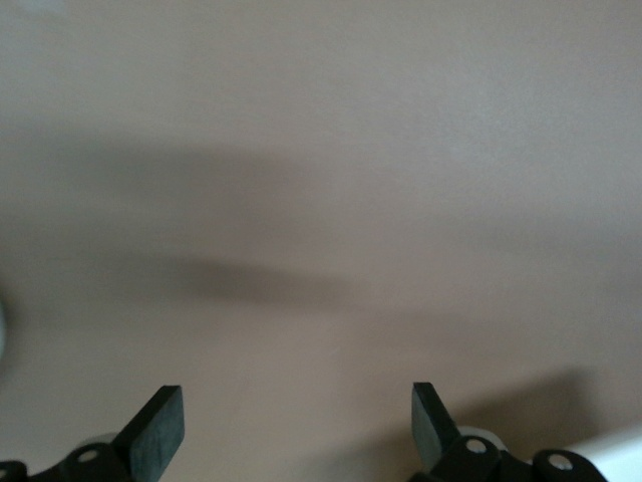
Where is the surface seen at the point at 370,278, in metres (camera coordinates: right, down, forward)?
(0.037, 0.026, 0.306)

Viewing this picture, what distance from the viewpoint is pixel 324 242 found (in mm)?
296

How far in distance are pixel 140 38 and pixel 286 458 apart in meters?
0.35

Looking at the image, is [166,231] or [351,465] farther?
[351,465]

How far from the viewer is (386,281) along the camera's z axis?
1.010 feet

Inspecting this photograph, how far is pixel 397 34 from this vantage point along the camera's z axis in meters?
0.26

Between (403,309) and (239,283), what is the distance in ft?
0.44

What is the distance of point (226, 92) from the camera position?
0.861ft

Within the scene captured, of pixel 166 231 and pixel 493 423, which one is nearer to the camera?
pixel 166 231

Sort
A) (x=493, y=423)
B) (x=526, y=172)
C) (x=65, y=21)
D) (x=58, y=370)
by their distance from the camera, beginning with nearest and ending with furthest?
(x=65, y=21) < (x=526, y=172) < (x=58, y=370) < (x=493, y=423)

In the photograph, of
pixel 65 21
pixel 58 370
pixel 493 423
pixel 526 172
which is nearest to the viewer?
pixel 65 21

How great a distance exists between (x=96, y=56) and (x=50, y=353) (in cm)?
22.7

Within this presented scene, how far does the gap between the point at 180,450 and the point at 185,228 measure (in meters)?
0.20

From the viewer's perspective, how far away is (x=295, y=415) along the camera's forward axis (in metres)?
0.34

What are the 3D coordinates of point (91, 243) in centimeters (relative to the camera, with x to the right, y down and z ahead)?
(-17.2, -0.1, 28.5)

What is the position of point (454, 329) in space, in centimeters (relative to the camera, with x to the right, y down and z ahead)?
(10.9, 7.0, 32.3)

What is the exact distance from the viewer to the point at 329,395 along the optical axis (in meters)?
0.33

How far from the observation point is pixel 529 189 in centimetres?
29.4

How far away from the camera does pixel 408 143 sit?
0.28 metres

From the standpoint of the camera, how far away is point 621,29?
0.873 ft

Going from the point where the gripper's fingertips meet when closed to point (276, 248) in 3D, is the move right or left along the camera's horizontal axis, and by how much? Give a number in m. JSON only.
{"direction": "left", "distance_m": 0.026}

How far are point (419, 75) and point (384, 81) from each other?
2.5 cm

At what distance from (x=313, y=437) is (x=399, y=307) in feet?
0.47

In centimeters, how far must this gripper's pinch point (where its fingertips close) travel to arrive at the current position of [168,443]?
5.4

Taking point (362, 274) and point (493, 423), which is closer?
point (362, 274)

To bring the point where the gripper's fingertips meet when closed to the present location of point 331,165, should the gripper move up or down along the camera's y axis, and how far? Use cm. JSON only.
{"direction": "up", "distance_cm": 12.0}

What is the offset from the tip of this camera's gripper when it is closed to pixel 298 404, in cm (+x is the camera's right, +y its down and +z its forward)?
(-1.2, 7.4, 16.9)
